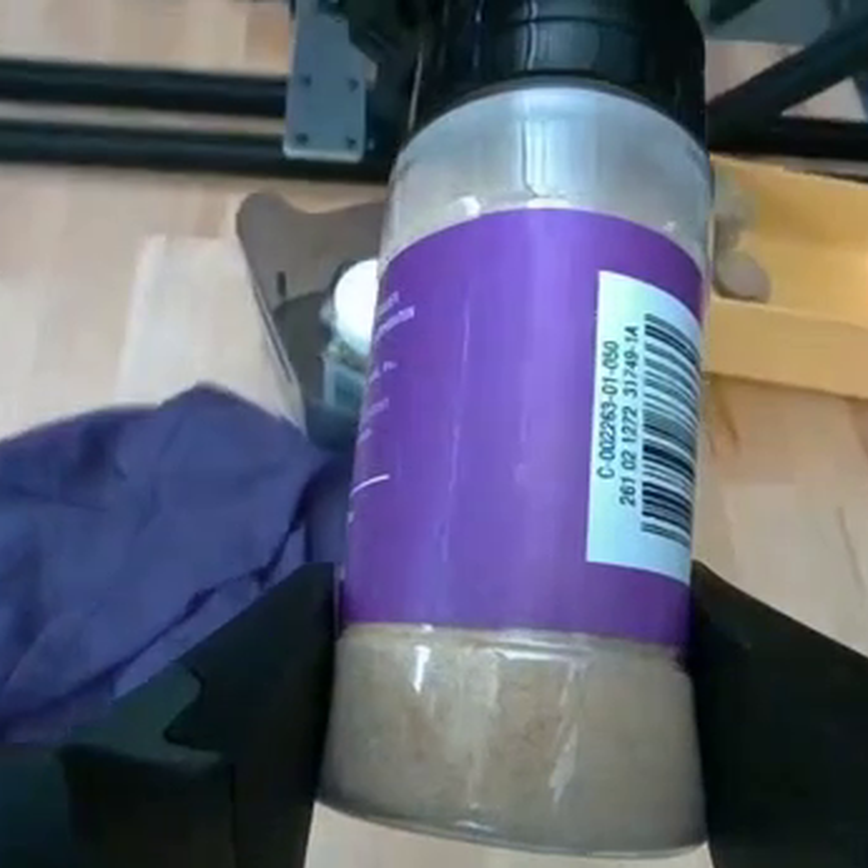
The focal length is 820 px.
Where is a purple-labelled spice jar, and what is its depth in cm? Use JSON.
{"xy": [518, 425], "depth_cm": 8.7}
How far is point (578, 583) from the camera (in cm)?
8.3
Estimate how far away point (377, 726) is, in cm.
8.4
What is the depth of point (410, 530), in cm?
8.9
